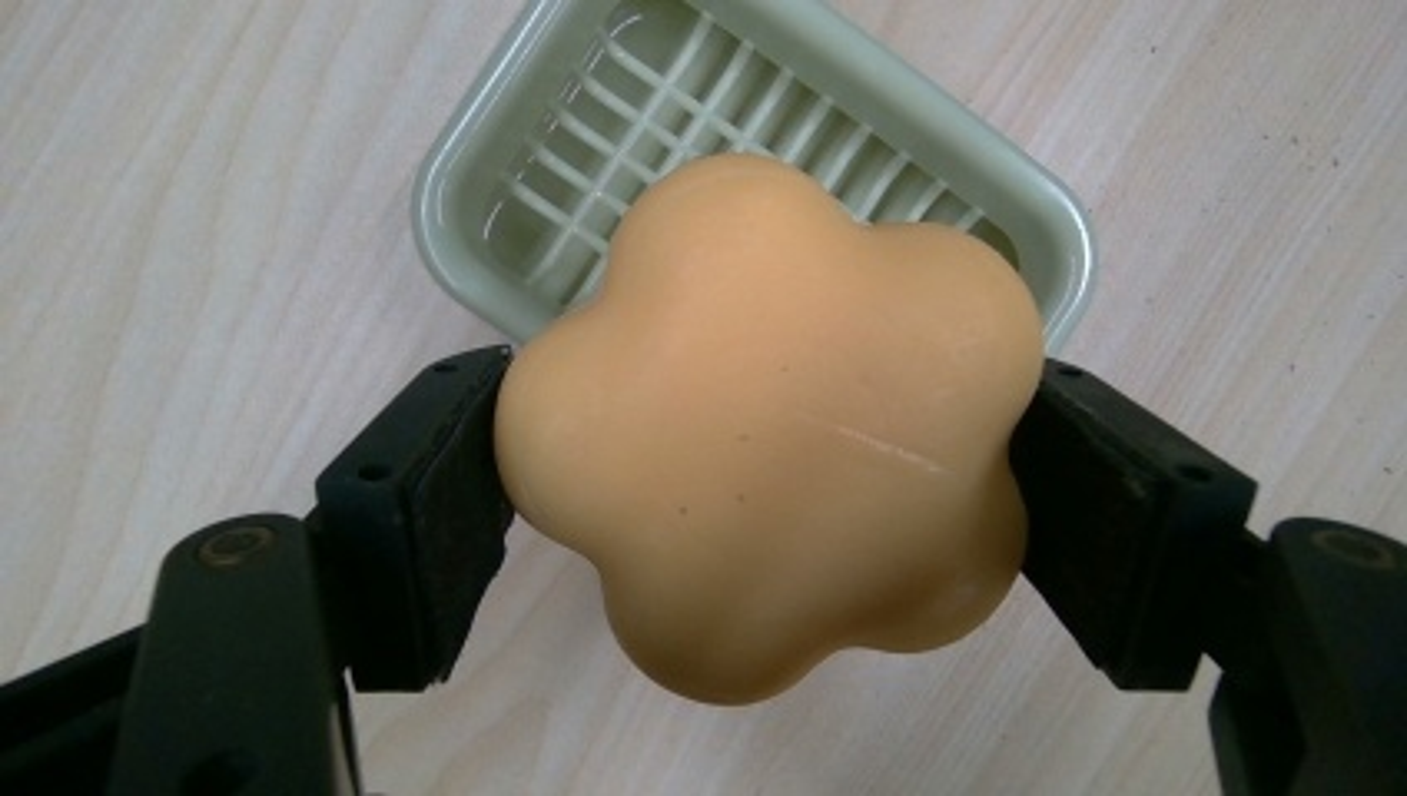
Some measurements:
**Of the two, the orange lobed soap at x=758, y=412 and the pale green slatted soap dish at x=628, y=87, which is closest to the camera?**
orange lobed soap

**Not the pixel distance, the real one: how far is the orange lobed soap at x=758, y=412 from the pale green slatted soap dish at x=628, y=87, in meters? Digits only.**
0.10

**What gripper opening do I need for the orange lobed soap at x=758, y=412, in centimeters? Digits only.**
6

